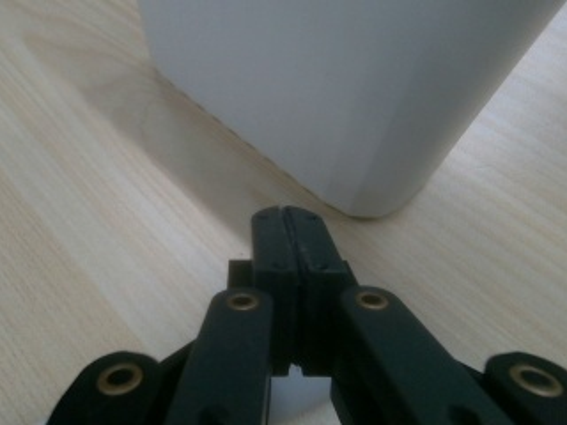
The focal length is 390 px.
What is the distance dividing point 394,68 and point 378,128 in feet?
0.066

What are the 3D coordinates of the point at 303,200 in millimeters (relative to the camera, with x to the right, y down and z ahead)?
(8, -5, 161)

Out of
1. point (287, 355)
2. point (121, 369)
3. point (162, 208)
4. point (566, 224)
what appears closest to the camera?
point (121, 369)

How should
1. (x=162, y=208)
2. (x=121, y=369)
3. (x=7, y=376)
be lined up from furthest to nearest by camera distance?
(x=162, y=208), (x=7, y=376), (x=121, y=369)

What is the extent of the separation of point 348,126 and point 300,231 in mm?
41

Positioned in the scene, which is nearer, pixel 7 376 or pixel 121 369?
pixel 121 369

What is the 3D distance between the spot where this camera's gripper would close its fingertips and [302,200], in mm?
50

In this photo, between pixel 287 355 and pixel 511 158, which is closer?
pixel 287 355

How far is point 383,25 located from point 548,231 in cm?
12.8

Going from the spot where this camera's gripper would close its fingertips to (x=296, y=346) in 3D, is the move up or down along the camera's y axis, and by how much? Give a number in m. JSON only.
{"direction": "down", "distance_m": 0.021}

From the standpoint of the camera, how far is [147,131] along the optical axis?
17.0cm

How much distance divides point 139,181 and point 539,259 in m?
0.163

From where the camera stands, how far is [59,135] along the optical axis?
0.163 m

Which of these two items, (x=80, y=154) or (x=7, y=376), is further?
(x=80, y=154)

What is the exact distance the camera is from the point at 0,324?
120 mm

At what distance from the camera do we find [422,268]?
0.152m

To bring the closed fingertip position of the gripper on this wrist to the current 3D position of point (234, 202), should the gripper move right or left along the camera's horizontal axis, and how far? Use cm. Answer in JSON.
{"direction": "left", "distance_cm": 1.8}

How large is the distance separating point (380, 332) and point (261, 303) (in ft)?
0.068

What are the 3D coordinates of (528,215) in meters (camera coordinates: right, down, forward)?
(0.102, 0.001, 0.171)

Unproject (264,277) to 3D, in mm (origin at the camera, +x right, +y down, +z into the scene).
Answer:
(-4, 13, 78)

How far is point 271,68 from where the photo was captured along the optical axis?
0.402 feet

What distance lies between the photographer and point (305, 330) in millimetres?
78

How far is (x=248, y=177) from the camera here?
6.42 inches

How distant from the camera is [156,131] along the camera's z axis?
0.170 metres

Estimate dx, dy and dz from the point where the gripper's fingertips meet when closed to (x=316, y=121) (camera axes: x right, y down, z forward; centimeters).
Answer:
(1.2, -3.6, 1.2)

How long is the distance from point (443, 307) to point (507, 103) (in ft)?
0.405

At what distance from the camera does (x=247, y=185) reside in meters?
0.161
